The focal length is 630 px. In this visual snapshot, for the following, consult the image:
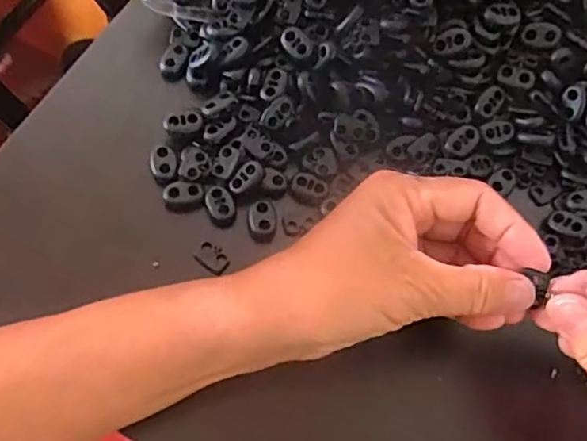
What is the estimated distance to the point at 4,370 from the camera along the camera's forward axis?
0.771 feet

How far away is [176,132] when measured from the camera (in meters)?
0.34

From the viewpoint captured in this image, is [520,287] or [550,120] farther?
[550,120]

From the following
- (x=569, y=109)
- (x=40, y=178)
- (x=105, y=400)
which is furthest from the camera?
(x=569, y=109)

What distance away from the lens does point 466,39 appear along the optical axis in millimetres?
347

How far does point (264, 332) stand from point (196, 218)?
0.10 m

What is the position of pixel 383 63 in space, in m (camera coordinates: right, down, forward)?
(0.050, -0.088, 0.353)

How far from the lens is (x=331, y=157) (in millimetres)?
347

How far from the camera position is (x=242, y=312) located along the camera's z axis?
0.25 m

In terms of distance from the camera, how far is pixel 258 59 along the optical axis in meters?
0.35

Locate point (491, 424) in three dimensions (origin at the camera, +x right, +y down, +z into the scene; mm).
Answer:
(105, 108, 337)

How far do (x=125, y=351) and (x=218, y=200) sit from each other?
0.11 m

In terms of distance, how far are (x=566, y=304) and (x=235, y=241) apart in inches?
6.34

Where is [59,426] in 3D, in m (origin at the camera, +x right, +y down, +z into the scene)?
(-0.095, 0.083, 0.250)

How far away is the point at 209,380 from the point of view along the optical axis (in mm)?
266

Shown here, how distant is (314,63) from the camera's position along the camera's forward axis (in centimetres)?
35.5

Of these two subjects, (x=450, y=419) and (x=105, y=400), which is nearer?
(x=105, y=400)

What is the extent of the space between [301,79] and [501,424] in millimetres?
213

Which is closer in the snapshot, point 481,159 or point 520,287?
point 520,287

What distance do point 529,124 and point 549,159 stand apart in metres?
0.02

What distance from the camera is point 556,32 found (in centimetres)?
35.6

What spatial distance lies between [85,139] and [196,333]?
0.15 metres

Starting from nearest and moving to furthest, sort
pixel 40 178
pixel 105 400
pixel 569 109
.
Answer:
1. pixel 105 400
2. pixel 40 178
3. pixel 569 109
